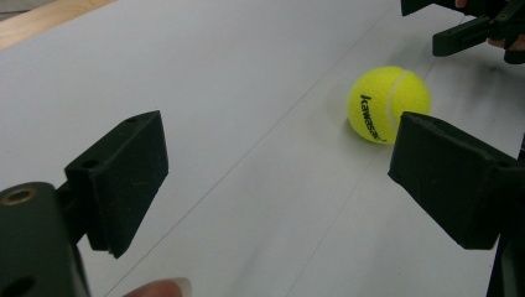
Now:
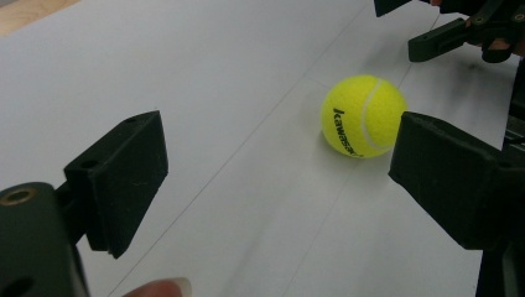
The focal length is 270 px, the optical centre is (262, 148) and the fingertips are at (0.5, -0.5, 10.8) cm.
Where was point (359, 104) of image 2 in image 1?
[385, 91]
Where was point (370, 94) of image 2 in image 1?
[396, 82]
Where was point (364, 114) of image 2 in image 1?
[390, 100]
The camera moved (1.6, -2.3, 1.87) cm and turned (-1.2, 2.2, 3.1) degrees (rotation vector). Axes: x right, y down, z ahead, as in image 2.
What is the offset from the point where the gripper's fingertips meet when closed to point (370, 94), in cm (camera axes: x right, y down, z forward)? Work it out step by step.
In image 1: (396, 82)
Lens distortion: small
Without the rotation = (396, 82) rotated by (1.2, -2.2, -3.1) degrees = (380, 70)
Shift in y = 70 - 94 = -24 px
Pixels from centre = 70 - 148 = -78 px
Depth = (focal length * move down - pixels from centre * move ahead) / shift = (270 * (-2.3) - (-78) * 1.87) / (-24) = (-621 - (-145.86)) / (-24) = -475.14 / (-24) = 19.8 cm
Right of the camera = (x - centre x) * depth / focal length = (370 - 262) * 19.8 / 270 = 7.9 cm
Down from the camera = (y - centre y) * depth / focal length = (94 - 148) * 19.8 / 270 = -4.0 cm
From the fingertips = (right, down, depth) - fingertips = (7.9, -4.0, 19.8) - (0.5, -0.5, 10.8) = (7.4, -3.5, 9.0) cm
If I closed now, would that point be between the fingertips? no
